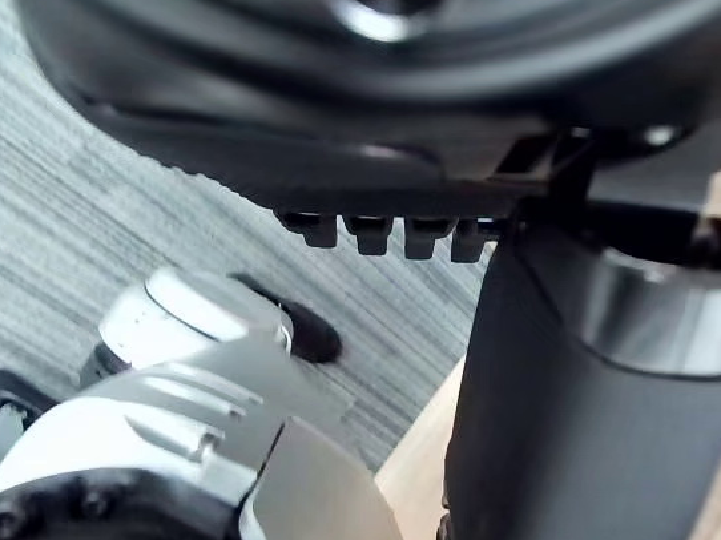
How far from the camera would you say the spot at 149,214 is, in cm? No need to be exact. Leave out the unit.
55
Roughly how much farther back than the spot at 685,502 is the spot at 201,241, in cm? No need to be exact. Leave out the unit.
53
At what distance from the camera does the spot at 331,460 appear, in cm? No need to be exact. Leave out the unit.
11
How far back from the lens is the spot at 238,350, in cm? No need to be exact. Leave out the unit.
17
How far away from the viewer does the spot at 450,96 sit, in cm? No need to be exact. Leave out the unit.
4
